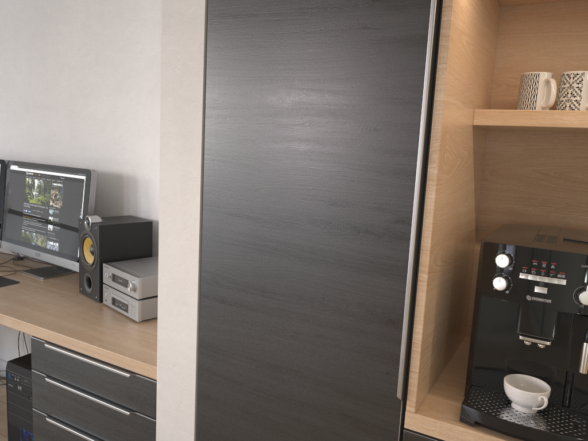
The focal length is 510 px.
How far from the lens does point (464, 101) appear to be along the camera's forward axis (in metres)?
1.22

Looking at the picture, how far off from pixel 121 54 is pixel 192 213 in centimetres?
125

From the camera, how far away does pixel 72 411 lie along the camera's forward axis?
177 cm

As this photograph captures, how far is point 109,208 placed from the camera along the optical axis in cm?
243

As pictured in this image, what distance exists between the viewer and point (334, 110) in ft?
3.85

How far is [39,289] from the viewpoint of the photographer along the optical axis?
225 cm

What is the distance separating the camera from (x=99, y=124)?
241cm

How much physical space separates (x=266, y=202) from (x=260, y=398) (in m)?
0.53

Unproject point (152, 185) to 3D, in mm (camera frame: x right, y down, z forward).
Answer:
(-635, -158, 2283)

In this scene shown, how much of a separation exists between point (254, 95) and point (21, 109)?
6.44ft

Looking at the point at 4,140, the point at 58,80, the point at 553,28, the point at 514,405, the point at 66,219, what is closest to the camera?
the point at 514,405

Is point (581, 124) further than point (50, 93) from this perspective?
No

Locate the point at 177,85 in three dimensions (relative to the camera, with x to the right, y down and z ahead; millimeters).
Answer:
(-317, -367, 1387)

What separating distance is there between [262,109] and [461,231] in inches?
24.8

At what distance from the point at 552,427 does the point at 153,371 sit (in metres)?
1.09

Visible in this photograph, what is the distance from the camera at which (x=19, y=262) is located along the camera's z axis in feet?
8.81

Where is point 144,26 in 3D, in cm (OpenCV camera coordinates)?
(-65, -84, 221)

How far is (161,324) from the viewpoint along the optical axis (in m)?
1.51

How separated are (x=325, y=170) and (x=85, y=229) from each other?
4.44 ft

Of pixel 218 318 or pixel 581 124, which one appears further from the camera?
pixel 218 318

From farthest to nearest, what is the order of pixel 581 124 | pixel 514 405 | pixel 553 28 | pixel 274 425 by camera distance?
1. pixel 553 28
2. pixel 274 425
3. pixel 581 124
4. pixel 514 405

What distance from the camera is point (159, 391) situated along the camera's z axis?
1.54m

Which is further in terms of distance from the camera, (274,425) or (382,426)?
(274,425)
